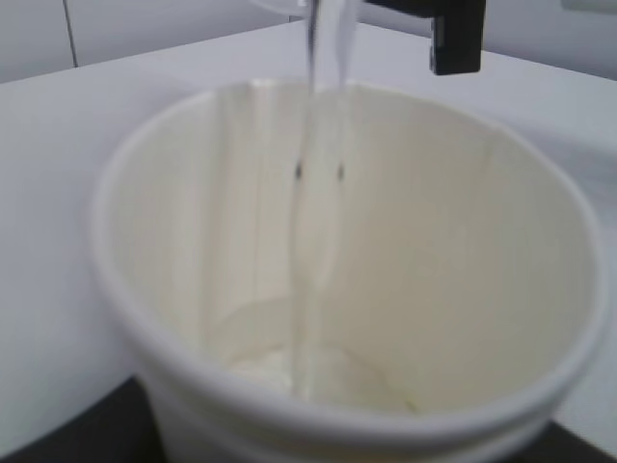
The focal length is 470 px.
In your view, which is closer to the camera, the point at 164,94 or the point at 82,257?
the point at 82,257

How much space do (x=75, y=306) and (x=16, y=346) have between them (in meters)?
0.021

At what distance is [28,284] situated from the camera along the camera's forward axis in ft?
0.554

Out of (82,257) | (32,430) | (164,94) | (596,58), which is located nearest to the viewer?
(32,430)

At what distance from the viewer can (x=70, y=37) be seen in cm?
38.9

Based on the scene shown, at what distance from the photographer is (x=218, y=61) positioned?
17.25 inches

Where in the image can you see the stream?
(324, 193)

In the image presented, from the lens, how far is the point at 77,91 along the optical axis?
33.6cm

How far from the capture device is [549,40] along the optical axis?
56.6 centimetres

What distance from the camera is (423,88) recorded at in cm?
43.1

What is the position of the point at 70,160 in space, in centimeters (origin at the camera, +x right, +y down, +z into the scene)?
(-12.4, -2.9, 25.0)

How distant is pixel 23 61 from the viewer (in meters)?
0.361

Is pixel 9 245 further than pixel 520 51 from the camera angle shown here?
No

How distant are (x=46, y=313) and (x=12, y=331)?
1.1 cm

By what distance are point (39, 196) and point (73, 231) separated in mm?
36

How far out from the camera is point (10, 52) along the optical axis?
0.351 metres

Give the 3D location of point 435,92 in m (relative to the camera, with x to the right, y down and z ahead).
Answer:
(0.113, -0.111, 0.426)

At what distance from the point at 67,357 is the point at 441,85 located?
396 millimetres
